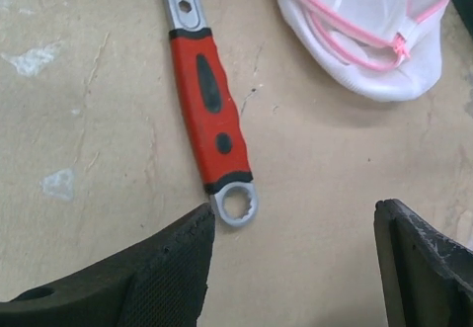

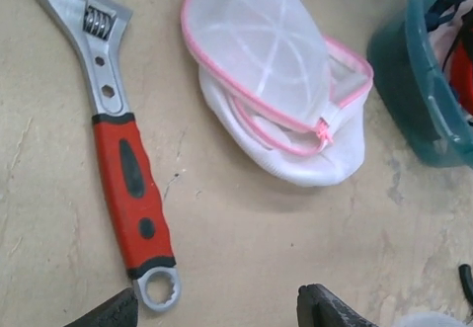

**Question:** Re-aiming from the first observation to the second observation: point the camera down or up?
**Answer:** Up.

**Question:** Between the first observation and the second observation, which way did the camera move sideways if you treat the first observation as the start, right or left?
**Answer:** Right.

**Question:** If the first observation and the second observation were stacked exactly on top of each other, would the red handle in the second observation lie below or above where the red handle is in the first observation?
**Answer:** Below.

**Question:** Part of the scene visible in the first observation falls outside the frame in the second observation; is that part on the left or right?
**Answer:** Left.

